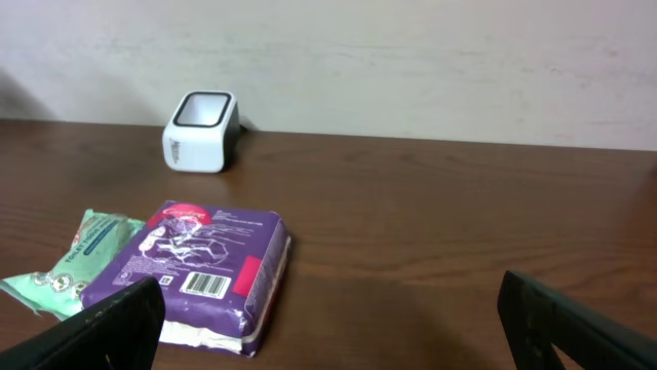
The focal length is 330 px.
Which direction and how far sideways to align the fingertips with the purple pack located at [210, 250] (cm)? Number only. Positive means right.
Answer:
-9.1
Is the separation between the packet located at [46, 291] and the tool tip below 20 centimeters? Write 1 for yes and 0 for no.
Answer:
0
Along the gripper's pointing direction, how far is the fingertip plane from the barcode located at [203, 284] (cm)? Number only.
Answer:
11.1
